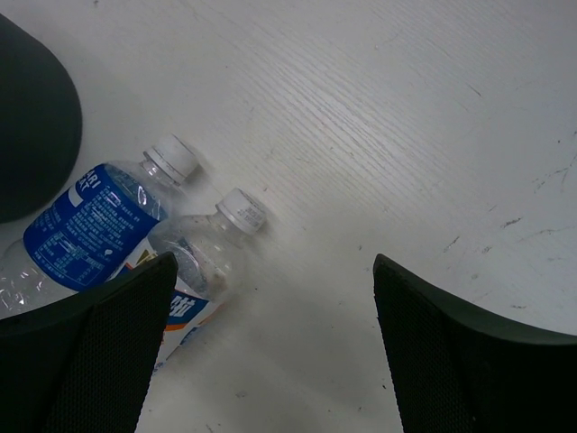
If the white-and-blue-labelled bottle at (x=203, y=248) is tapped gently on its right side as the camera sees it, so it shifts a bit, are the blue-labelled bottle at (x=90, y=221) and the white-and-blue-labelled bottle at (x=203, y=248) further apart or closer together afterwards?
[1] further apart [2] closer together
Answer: [2]
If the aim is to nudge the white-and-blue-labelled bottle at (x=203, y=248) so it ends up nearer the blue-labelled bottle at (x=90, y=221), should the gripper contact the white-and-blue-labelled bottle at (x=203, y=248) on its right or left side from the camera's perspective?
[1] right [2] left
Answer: [1]
